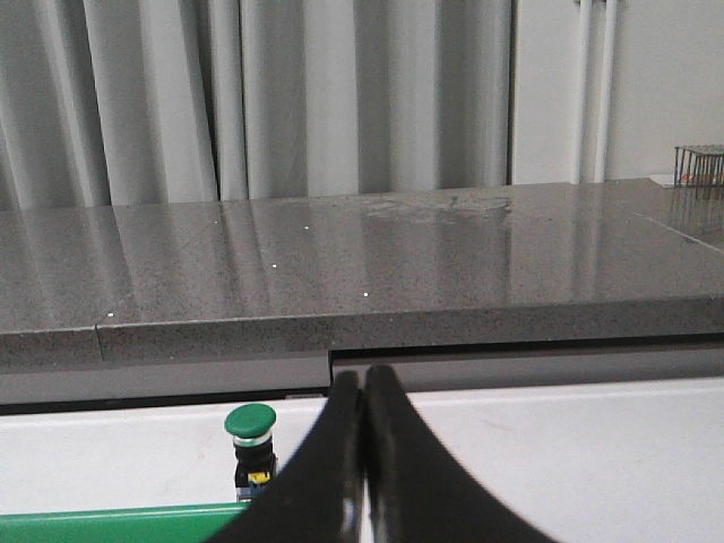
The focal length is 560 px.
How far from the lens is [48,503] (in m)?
0.45

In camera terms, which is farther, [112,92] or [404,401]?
[112,92]

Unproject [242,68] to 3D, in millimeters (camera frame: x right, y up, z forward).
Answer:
(-220, 361, 1065)

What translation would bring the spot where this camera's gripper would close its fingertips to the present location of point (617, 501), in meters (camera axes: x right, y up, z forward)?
(0.193, -0.152, 0.309)

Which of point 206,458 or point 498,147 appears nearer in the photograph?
point 206,458

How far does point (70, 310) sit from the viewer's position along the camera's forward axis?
592 mm

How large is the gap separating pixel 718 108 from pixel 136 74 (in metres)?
1.13

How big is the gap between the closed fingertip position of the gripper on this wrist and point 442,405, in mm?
461

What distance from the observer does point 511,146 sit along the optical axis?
1132 mm

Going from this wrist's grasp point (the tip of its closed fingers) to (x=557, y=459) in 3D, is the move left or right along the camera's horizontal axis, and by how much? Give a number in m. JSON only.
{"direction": "right", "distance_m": 0.164}

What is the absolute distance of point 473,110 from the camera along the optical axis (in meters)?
1.12

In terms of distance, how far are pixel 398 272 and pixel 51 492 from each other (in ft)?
1.31

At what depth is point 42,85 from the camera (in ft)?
3.60

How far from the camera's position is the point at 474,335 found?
1.807 ft

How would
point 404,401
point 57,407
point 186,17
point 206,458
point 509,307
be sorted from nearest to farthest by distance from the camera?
point 404,401, point 206,458, point 509,307, point 57,407, point 186,17

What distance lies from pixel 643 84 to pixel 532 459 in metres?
0.88

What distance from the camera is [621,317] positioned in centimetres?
54.5

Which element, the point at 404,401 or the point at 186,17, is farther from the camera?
the point at 186,17

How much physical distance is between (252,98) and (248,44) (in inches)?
3.78

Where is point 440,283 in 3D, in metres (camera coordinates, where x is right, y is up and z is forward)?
(0.090, -0.028, 0.613)

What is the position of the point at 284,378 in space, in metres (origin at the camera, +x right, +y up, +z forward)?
(-0.077, -0.125, 0.579)

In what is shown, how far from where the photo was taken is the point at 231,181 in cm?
112.9

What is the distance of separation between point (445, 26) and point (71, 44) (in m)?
0.70

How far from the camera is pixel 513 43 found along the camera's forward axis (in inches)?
42.30

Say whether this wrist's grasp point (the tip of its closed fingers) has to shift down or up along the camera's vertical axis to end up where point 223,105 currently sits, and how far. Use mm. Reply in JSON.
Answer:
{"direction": "up", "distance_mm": 327}

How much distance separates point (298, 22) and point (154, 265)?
0.58m

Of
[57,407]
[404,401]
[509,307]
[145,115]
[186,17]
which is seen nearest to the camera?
[404,401]
